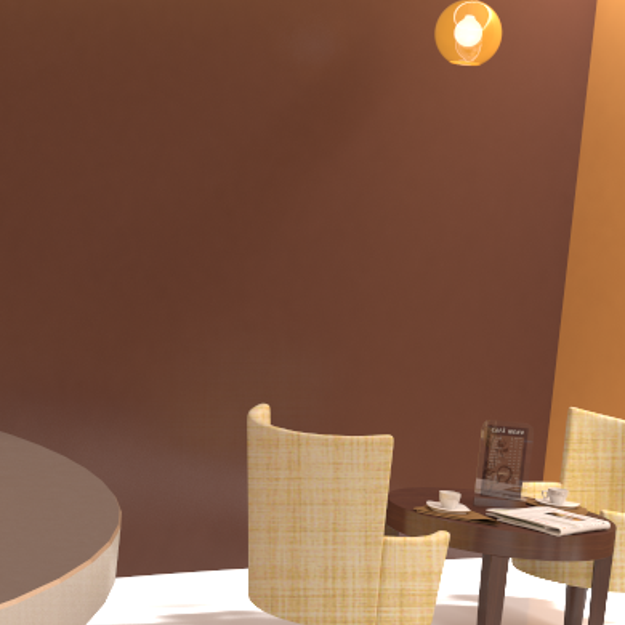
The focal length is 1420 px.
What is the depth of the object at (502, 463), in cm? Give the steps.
Endpoints: (498, 421), (486, 506)
Physical size: about 32.9 cm
Size in the image = sqrt((498 - 486)^2 + (506 - 421)^2) = 86 px
Distance from the camera = focal length * physical size / size in the image = 1420 * 32.9 / 86 = 543.2 cm
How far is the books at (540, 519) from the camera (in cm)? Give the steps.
Endpoints: (486, 512), (609, 525)
Physical size: about 45.4 cm
Size in the image = sqrt((609 - 486)^2 + (525 - 512)^2) = 124 px
Distance from the camera = focal length * physical size / size in the image = 1420 * 45.4 / 124 = 519.9 cm
